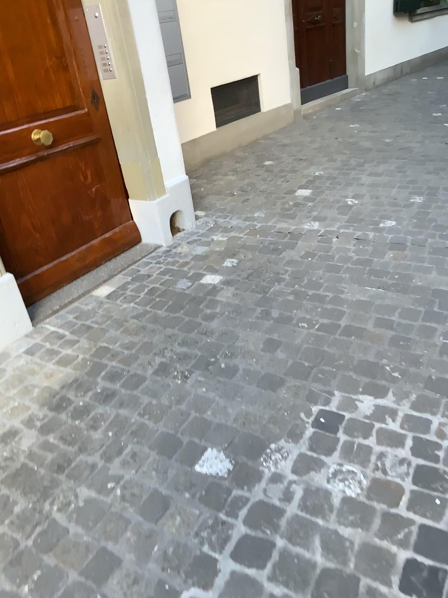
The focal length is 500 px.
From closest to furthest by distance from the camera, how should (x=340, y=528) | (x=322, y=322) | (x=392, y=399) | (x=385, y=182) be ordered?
(x=340, y=528) → (x=392, y=399) → (x=322, y=322) → (x=385, y=182)

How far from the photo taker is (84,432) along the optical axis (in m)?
1.81

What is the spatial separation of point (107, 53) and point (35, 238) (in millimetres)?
1067

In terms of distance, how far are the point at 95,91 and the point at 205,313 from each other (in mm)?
1424

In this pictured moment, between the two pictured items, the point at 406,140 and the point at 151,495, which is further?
the point at 406,140

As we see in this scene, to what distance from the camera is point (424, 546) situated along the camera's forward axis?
1.28 m

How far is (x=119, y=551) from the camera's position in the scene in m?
1.38

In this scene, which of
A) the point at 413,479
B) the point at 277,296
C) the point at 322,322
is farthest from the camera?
the point at 277,296

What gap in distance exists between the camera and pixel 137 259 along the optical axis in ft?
10.0

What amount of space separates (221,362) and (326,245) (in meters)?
1.17

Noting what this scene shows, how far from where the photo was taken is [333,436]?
64.7 inches

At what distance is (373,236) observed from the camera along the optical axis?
9.62 feet

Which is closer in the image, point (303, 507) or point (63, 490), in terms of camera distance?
point (303, 507)

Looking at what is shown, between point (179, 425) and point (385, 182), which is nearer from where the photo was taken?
point (179, 425)

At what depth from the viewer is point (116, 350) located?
2244 millimetres

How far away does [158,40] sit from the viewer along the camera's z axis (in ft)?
9.65

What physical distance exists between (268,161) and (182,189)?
1.49 meters

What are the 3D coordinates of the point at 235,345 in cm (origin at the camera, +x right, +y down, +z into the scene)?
(6, 23, 217)

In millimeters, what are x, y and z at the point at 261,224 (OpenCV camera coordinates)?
(254, -451, 3285)

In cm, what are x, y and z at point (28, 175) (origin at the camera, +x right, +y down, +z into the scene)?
(-100, -60, 254)

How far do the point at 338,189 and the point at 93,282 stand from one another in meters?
1.94

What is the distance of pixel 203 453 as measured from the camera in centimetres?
165

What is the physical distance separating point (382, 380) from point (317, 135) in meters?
3.67
